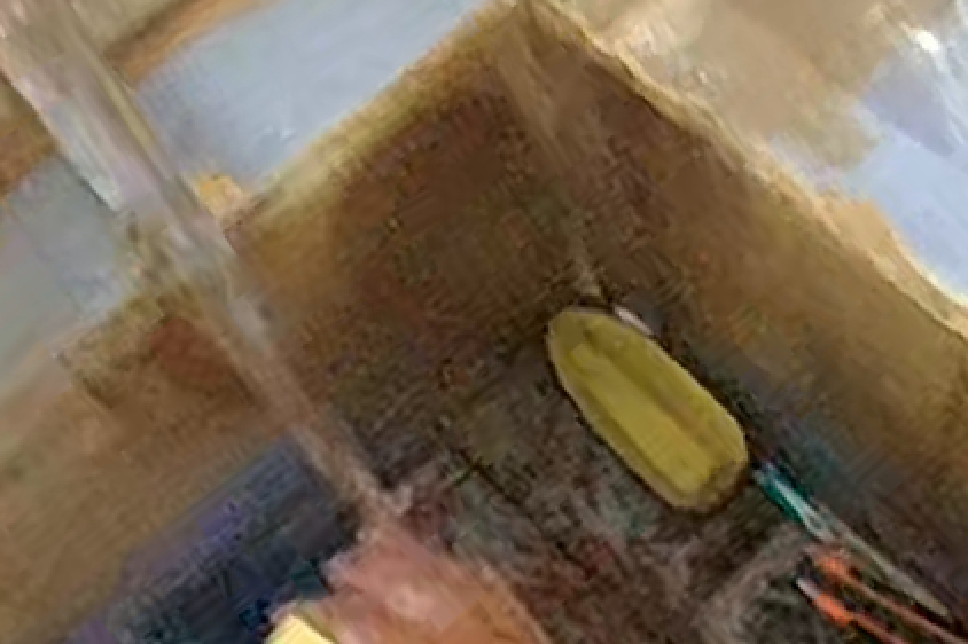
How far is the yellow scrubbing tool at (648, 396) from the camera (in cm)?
77.2
